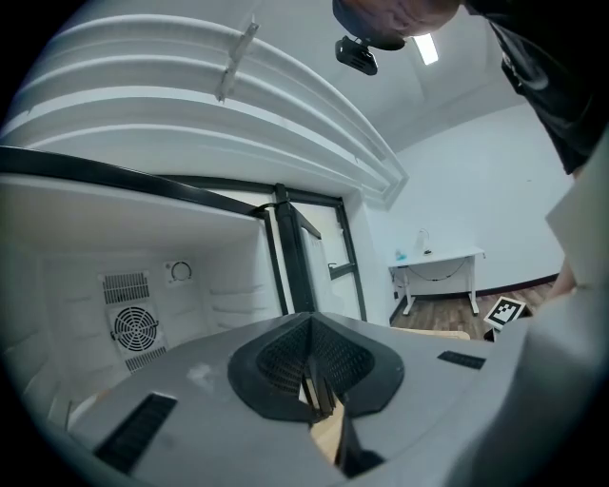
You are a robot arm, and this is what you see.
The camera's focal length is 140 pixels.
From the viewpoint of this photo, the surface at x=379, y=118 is 1.59 m away.
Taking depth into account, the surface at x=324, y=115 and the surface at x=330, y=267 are 1.33 m apart.
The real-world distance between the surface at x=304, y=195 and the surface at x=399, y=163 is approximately 1.27 m.
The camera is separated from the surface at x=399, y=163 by 1.45 m.
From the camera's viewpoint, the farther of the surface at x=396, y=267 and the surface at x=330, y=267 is the surface at x=396, y=267.
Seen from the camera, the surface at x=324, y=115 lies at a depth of 0.79 m.
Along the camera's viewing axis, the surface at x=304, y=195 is 1.37 m out.
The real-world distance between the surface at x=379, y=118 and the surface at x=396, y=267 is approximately 2.25 m.
